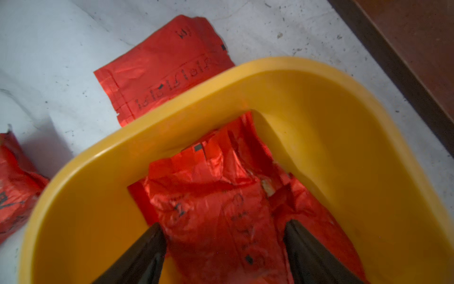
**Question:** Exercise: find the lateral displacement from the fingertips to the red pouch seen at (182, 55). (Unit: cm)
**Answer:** 3.4 cm to the left

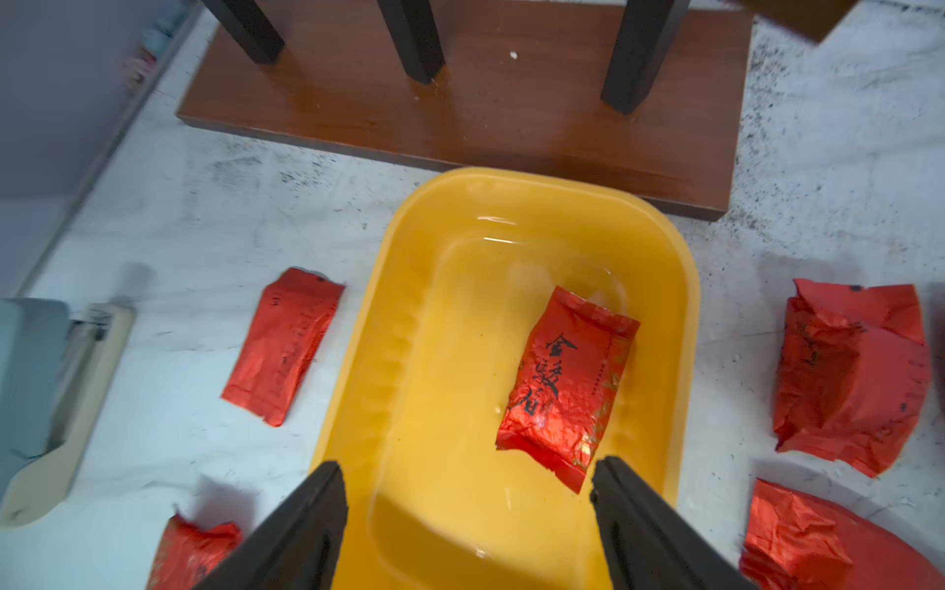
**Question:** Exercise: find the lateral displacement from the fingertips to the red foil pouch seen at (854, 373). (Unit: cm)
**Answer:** 19.3 cm to the right

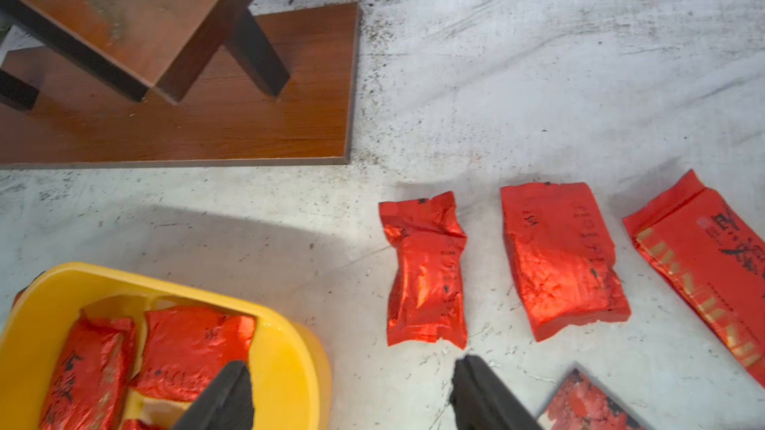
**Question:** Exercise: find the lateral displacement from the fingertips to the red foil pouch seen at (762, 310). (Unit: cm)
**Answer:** 23.3 cm to the right

